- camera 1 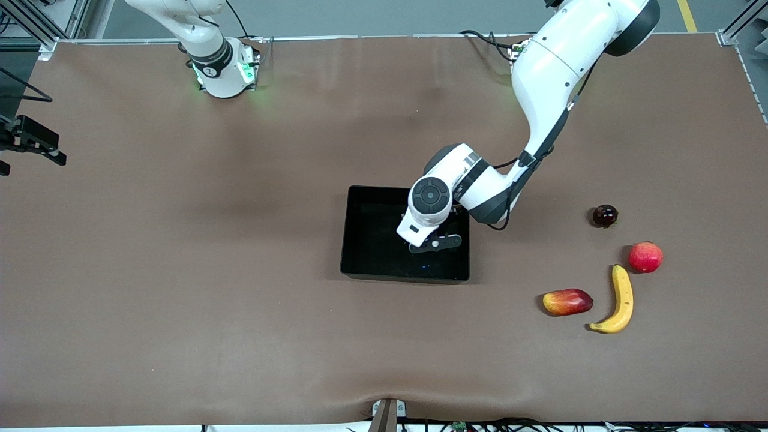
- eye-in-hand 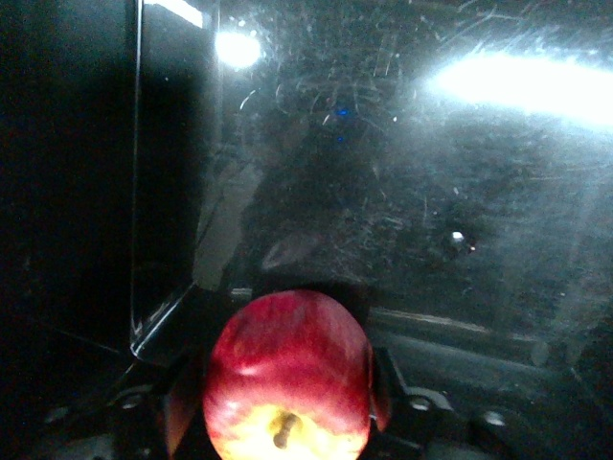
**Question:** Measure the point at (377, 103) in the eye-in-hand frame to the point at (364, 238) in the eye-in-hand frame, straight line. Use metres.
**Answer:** 0.057

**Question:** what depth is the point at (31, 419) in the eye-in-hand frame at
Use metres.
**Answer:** 0.141

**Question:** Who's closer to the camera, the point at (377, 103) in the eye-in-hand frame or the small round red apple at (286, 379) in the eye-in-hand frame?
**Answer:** small round red apple at (286, 379) in the eye-in-hand frame

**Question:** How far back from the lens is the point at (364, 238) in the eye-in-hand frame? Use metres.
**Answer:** 0.167

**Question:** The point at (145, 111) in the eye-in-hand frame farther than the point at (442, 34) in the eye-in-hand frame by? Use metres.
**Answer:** 0.023

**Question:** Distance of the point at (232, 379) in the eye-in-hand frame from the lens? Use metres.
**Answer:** 0.125

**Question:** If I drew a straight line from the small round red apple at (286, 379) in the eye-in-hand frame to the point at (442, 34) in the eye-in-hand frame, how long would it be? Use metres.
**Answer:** 0.135

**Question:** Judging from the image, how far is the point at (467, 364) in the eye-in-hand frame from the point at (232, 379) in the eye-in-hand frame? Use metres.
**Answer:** 0.121

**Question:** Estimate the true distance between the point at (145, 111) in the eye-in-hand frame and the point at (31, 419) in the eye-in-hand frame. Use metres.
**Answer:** 0.130

